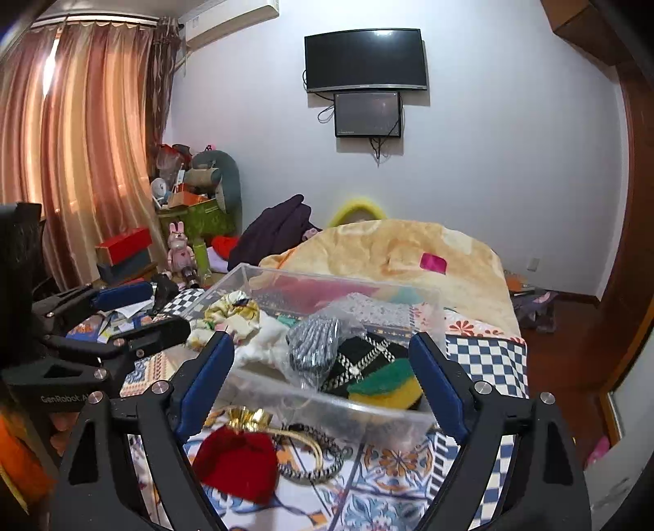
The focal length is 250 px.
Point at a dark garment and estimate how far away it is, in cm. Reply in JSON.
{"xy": [278, 233], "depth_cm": 94.3}
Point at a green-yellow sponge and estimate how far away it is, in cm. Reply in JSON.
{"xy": [386, 386], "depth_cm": 16.0}
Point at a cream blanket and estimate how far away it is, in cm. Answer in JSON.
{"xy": [388, 249], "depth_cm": 78.1}
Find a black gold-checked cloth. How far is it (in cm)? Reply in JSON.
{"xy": [364, 360], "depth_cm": 21.1}
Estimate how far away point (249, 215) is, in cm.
187.1
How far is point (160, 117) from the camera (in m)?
1.531
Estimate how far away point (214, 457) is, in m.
0.160
